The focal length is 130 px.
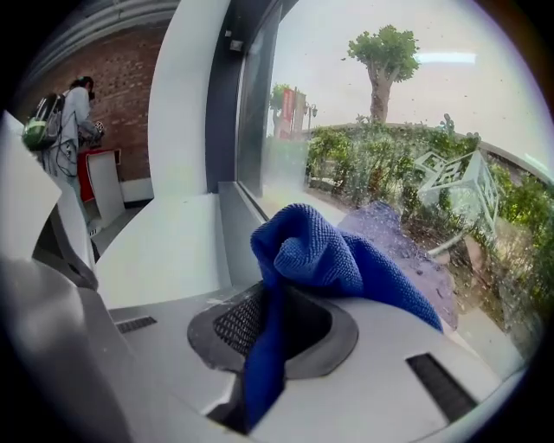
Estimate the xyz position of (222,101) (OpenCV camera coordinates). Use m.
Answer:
(-0.214, -0.449, 0.384)

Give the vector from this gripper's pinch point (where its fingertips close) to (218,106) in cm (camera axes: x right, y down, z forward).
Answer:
(-22.3, -48.1, 28.2)

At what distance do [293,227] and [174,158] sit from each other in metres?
0.611

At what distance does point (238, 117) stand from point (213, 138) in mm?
133

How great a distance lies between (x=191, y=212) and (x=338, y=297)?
0.458 metres

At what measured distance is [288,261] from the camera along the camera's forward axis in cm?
7.7

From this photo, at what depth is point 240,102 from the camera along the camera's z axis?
0.408m

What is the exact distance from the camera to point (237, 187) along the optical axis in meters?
0.476

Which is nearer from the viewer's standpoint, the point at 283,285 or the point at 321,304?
the point at 321,304

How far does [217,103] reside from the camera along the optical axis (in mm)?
380

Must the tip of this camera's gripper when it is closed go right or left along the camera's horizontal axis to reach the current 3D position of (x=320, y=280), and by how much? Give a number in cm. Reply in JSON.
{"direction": "right", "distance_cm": 3.4}

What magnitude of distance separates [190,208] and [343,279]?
48.6 centimetres

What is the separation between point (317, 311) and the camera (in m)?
0.062

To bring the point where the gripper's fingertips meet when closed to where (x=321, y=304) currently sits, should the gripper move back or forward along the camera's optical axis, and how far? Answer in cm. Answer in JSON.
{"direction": "back", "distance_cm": 4.5}

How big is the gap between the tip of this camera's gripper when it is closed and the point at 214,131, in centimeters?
56.0

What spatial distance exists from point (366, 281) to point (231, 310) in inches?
3.17

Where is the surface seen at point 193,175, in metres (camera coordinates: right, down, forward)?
(-0.365, -0.182, 0.492)

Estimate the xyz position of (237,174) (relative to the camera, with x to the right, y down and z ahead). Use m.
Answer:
(-0.176, -0.188, 0.542)

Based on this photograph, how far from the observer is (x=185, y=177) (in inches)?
18.98

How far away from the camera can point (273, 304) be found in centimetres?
9.4

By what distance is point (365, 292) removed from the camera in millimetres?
65

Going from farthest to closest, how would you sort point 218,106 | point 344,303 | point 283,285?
point 218,106 > point 283,285 > point 344,303

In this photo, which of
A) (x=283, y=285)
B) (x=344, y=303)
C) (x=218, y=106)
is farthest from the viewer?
(x=218, y=106)

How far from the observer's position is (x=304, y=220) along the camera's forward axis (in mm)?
82

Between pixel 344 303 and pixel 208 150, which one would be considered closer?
pixel 344 303
